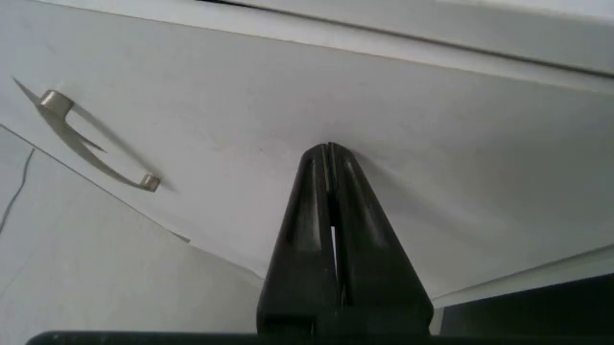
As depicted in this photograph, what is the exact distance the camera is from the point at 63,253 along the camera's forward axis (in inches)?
39.63

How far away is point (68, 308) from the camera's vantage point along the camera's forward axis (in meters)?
0.92

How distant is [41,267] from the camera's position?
3.244 feet

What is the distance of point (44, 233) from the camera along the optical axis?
1.05m

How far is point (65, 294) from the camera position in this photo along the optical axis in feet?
3.07

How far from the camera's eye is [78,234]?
103.5 cm

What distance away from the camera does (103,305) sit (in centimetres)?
90.9

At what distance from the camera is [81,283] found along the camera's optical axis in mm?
950

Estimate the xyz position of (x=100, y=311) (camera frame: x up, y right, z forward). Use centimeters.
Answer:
(-41.2, -59.3, 90.2)

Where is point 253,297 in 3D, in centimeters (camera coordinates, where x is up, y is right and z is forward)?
(-35.5, -14.1, 87.3)

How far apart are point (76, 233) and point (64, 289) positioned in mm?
184

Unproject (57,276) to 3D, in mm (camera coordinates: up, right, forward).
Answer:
(-331, -772, 968)

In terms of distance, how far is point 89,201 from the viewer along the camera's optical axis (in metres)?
1.09

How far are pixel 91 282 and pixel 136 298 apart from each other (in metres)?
0.17

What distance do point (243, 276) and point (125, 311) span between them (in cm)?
35.9
